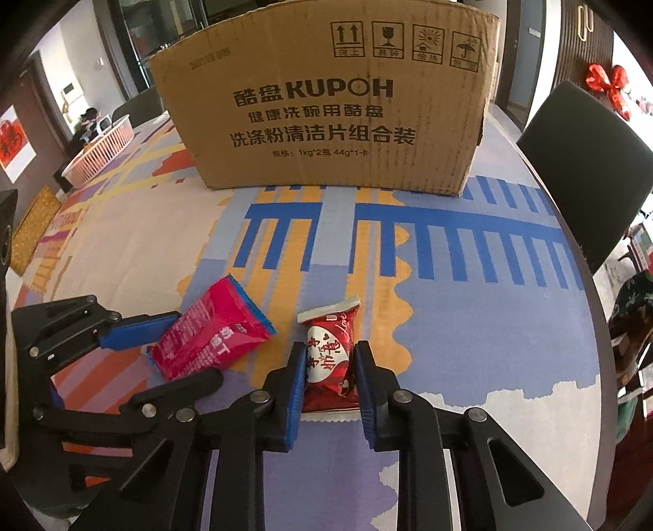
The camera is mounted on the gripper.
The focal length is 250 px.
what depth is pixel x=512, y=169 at About 7.7 inches from the camera.
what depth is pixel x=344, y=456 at About 4.0 inches from the camera.
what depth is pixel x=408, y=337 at About 5.1 inches from the camera.
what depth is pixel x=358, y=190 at About 7.5 inches from the camera.
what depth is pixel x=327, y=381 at About 4.1 inches from the camera.
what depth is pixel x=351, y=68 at About 4.1 inches from the camera.
